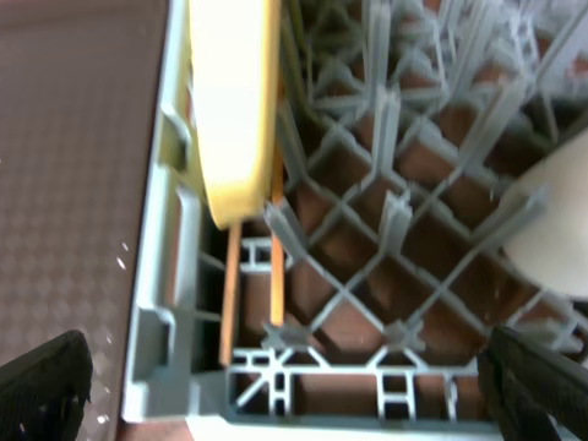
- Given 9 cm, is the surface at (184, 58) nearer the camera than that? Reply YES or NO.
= NO
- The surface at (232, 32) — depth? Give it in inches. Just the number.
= 4.9
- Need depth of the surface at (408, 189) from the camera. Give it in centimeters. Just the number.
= 25.4
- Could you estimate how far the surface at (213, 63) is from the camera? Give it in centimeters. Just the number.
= 12.7
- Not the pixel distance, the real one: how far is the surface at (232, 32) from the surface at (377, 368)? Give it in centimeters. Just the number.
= 19.2
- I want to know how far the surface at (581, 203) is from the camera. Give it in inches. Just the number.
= 6.2
